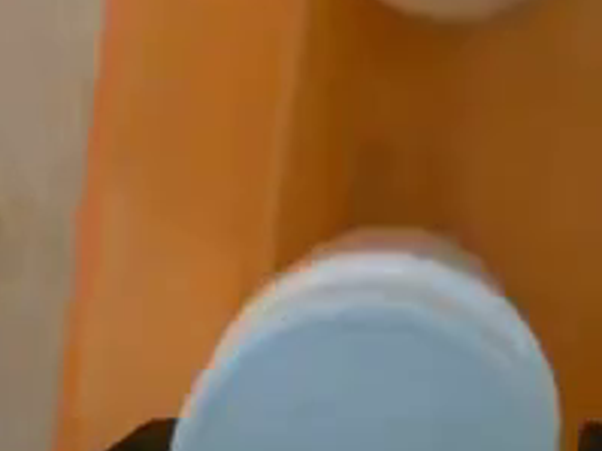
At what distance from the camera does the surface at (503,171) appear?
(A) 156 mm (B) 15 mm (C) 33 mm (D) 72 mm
A
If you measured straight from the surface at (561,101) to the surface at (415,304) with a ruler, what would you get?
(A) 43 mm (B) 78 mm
B
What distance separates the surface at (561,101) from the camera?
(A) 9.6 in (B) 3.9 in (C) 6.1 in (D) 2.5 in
C
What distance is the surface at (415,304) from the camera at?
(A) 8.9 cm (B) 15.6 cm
A
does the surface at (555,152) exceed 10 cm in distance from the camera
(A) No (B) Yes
B
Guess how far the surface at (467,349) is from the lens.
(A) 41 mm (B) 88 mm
B
